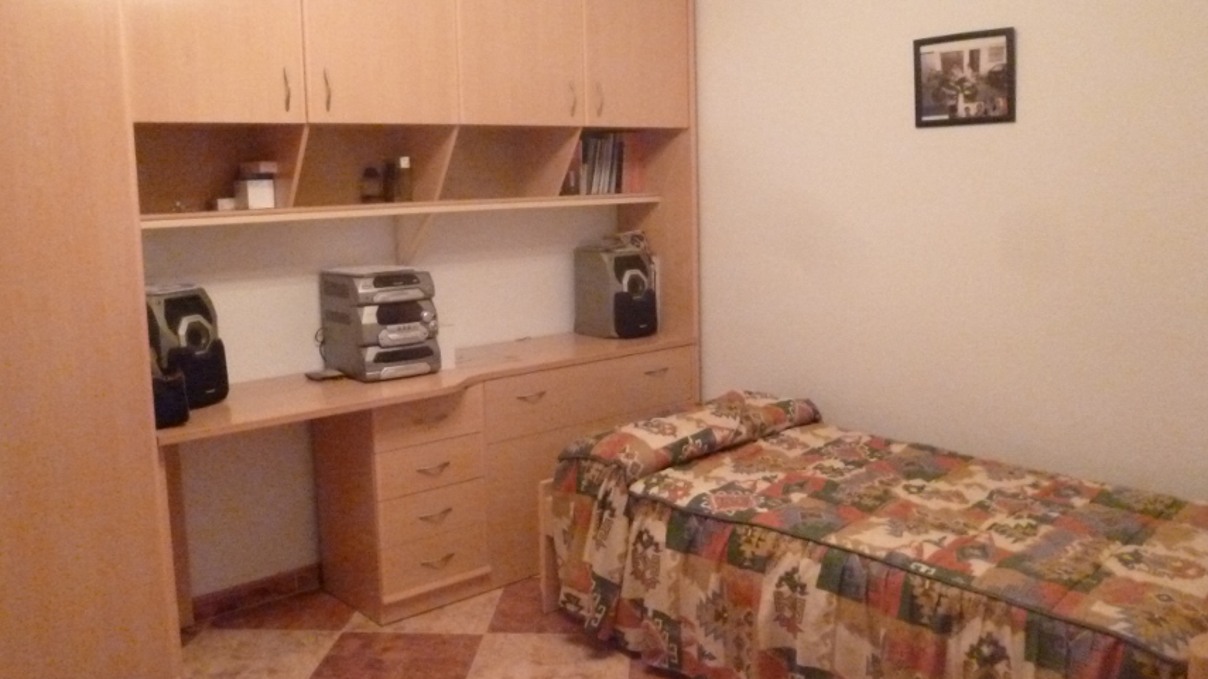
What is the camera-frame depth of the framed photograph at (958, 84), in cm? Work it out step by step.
Edges: (913, 77), (1015, 77)
True span across the line of sight ≈ 30.1 cm
Apparent span = 1015 - 913 = 102 px
Focal length ≈ 1000 px
Distance from the camera = focal length × true span / apparent span = 1000 × 30.1 / 102 = 295.1 cm
